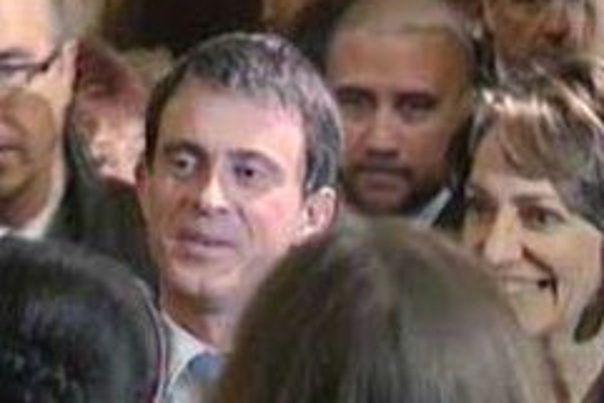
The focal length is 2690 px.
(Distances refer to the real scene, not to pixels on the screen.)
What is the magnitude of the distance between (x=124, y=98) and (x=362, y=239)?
6.45ft

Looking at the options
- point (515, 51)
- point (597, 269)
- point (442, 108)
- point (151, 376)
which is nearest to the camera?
point (151, 376)

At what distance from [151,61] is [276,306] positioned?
2543 millimetres

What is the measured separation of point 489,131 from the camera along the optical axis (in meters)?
2.78

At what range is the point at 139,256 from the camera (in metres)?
3.16

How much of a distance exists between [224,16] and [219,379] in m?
2.70

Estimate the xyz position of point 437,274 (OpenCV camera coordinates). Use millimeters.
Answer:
(85, 46, 1692)

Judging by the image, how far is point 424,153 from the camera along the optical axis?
3.27 meters

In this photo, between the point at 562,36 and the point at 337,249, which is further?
the point at 562,36

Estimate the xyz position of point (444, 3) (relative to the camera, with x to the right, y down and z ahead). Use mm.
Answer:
(183, -254, 3478)

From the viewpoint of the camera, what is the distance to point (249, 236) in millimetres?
2829

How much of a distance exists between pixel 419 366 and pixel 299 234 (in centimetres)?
124

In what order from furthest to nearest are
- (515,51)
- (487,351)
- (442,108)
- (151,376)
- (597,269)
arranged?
1. (515,51)
2. (442,108)
3. (597,269)
4. (151,376)
5. (487,351)

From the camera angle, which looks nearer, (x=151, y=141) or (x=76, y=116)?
(x=151, y=141)

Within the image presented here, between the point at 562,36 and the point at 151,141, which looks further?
the point at 562,36

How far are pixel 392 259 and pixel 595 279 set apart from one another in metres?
1.04

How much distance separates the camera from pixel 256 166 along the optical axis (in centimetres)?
286

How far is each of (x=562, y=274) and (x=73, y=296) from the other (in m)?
0.72

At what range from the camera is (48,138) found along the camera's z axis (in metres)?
3.16

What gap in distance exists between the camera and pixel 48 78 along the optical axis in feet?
10.5

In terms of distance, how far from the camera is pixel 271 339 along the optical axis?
1.69 metres

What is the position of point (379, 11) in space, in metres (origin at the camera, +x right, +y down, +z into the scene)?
(0.10, -0.24, 3.35)

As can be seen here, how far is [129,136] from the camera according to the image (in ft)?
11.8
